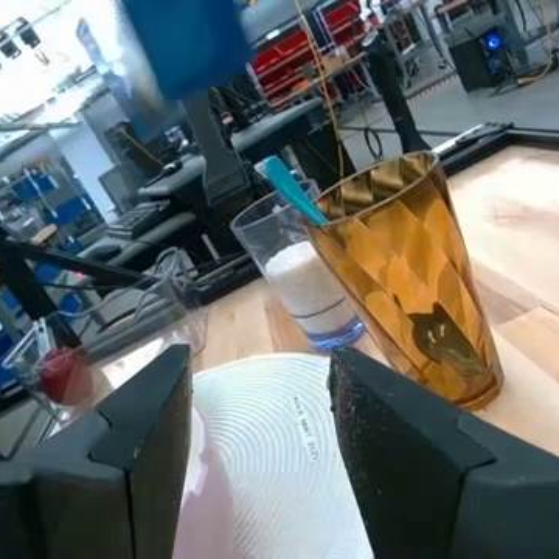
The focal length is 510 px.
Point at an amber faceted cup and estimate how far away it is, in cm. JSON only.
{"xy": [388, 243], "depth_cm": 28.2}
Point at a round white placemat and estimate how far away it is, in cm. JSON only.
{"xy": [261, 395], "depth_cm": 47.0}
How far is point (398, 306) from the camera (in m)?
0.302
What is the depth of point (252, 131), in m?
1.450
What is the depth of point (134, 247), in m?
1.335
